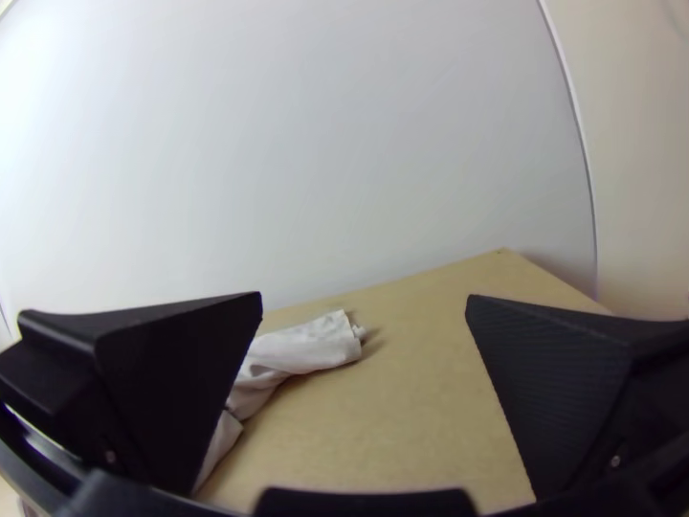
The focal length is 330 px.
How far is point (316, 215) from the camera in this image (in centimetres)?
58.4

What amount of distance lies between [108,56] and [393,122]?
0.663m

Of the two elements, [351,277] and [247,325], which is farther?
[351,277]

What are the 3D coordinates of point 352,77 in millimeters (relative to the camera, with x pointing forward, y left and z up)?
(515, -11, 317)

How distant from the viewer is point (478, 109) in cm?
52.8

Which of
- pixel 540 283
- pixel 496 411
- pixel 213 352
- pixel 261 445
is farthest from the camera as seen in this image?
pixel 540 283

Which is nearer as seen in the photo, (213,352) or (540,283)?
(213,352)

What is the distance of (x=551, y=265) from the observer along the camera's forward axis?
2.012 feet

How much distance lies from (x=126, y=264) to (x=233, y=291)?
0.268m

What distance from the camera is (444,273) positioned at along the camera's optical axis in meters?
0.530

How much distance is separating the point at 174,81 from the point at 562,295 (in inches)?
29.13

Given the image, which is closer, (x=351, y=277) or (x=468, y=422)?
(x=468, y=422)

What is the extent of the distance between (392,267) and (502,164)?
0.951ft

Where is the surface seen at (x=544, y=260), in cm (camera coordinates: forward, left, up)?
(60.9, -42.2, -1.6)

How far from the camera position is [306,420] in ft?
0.950

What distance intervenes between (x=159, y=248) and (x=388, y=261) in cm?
46.6

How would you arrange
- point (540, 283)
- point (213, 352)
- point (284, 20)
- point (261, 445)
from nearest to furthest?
1. point (213, 352)
2. point (261, 445)
3. point (540, 283)
4. point (284, 20)

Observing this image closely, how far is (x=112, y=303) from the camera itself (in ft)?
2.119

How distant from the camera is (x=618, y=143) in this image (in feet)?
1.734

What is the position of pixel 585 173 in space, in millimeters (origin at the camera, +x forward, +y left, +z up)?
(557, -521, 169)

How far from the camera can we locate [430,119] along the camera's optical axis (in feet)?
1.752

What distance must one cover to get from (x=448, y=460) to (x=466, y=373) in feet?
0.340

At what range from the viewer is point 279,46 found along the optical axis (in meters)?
0.499
